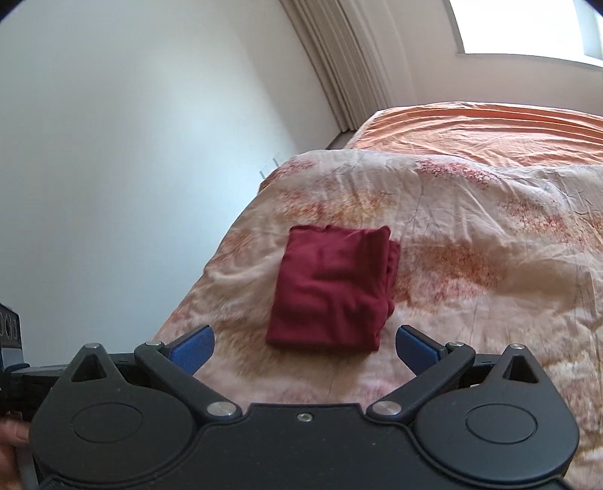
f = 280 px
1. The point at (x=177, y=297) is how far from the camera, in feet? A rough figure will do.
approximately 4 ft
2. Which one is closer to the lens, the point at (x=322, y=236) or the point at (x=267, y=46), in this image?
the point at (x=322, y=236)
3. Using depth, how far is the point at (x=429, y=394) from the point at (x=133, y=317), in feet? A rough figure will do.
approximately 5 ft
